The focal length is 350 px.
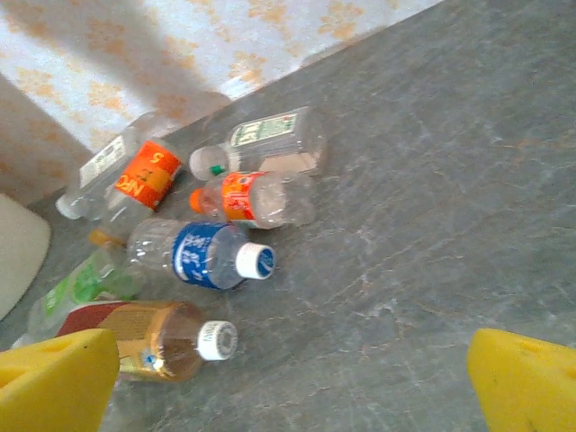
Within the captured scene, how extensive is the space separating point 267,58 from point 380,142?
0.233 meters

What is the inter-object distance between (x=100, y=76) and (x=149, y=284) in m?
0.319

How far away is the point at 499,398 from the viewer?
8.2cm

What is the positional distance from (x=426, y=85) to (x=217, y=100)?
1.028ft

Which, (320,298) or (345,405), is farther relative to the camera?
(320,298)

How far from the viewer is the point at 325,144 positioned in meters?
0.394

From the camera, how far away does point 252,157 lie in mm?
370

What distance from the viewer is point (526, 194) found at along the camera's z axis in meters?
0.271

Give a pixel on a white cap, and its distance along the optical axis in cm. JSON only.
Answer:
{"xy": [217, 341], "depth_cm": 27.4}

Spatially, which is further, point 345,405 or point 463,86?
point 463,86

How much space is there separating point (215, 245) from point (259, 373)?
115 mm

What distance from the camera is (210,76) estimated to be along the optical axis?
51.6 cm

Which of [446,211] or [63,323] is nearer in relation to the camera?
[446,211]

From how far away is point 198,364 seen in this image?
0.304 meters

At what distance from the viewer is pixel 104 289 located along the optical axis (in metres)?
0.374

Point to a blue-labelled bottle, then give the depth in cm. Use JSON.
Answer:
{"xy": [202, 254], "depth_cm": 30.8}

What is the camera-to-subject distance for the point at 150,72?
0.507m

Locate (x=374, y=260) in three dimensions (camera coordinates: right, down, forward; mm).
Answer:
(71, 40, 299)

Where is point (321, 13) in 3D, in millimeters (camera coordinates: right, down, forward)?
(39, -259, 454)
